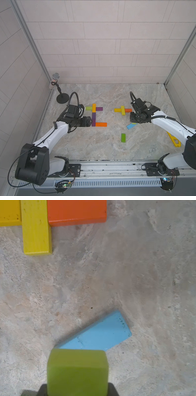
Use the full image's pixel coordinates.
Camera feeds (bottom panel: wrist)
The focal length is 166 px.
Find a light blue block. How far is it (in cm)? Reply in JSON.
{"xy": [99, 334], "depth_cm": 17.9}
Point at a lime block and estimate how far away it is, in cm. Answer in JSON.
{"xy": [77, 369], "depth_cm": 7.5}
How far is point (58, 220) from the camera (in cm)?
17.6
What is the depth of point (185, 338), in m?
0.18
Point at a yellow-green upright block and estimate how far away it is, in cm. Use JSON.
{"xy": [35, 207], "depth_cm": 17.7}
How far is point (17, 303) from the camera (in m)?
0.20
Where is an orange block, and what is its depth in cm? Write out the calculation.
Pixel: (76, 205)
Edge pixels: (47, 209), (106, 203)
Apparent span = sqrt((106 - 47)^2 + (209 - 203)^2) = 59 px
Real span ≈ 6.2 cm
Distance from the camera = focal length * real span / apparent span = 166 * 6.2 / 59 = 17.4 cm
